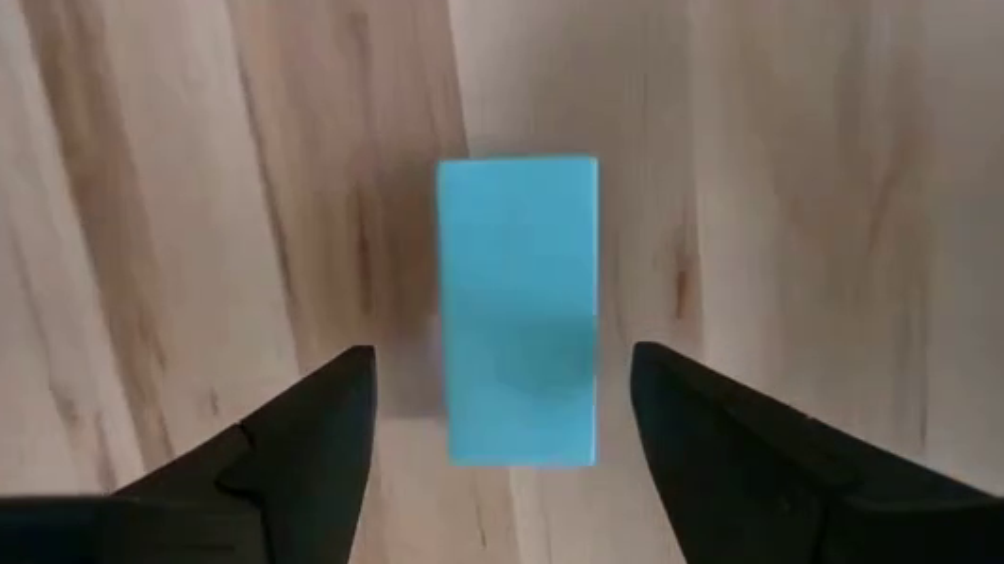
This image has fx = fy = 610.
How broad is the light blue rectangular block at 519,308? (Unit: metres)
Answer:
The light blue rectangular block at 519,308: about 0.030 m.
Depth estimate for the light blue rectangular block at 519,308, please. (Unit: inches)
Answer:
Its depth is about 4.6 in.
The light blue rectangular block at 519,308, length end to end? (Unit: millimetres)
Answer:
Estimated 61 mm.
